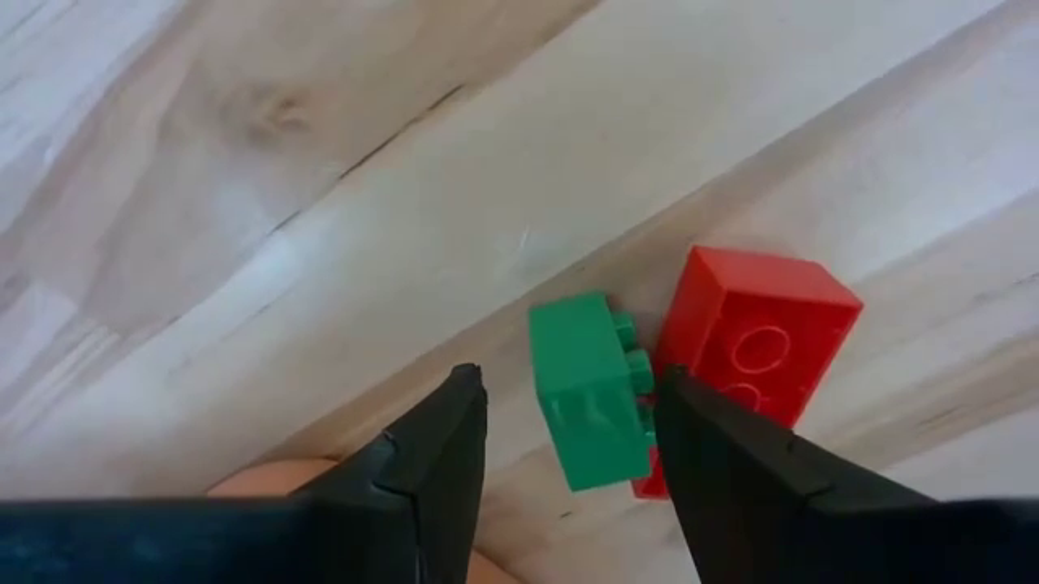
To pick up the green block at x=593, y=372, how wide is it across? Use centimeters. 2.4 cm
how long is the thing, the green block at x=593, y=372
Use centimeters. 4.3 cm
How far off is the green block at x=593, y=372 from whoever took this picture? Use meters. 0.106 m
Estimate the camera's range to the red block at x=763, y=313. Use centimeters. 10.9 cm
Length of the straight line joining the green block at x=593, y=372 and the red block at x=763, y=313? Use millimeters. 38 mm
